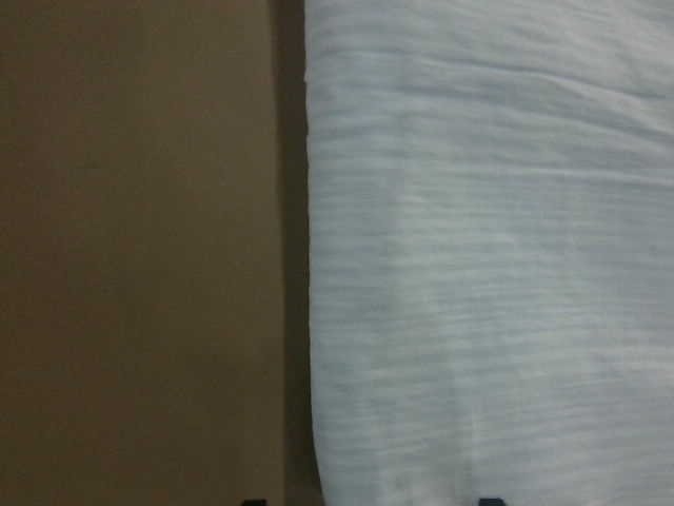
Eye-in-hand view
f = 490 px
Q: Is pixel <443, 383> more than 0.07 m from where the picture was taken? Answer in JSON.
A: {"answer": true}
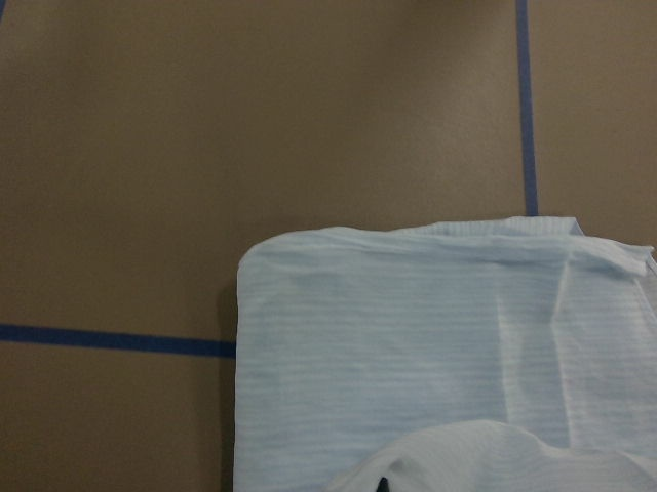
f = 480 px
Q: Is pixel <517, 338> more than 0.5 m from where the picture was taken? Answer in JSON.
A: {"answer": false}
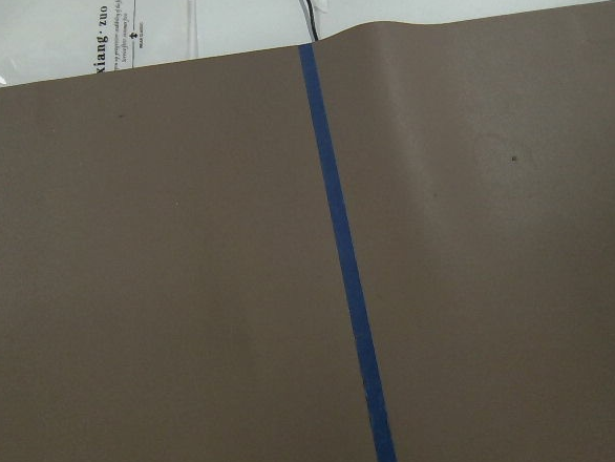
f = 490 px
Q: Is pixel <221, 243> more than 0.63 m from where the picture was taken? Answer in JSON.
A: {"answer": false}
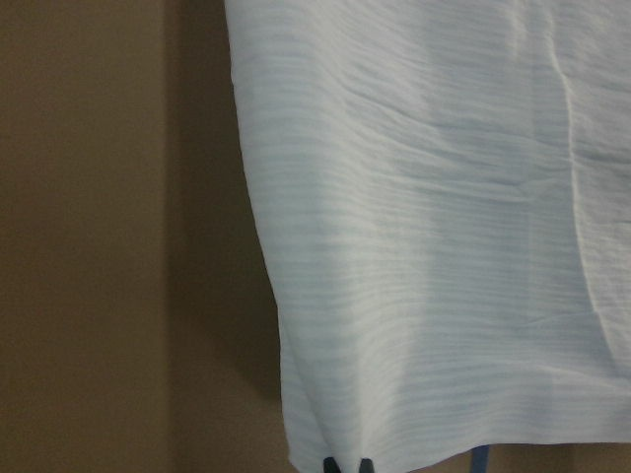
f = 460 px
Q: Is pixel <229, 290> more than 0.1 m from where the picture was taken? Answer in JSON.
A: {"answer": true}
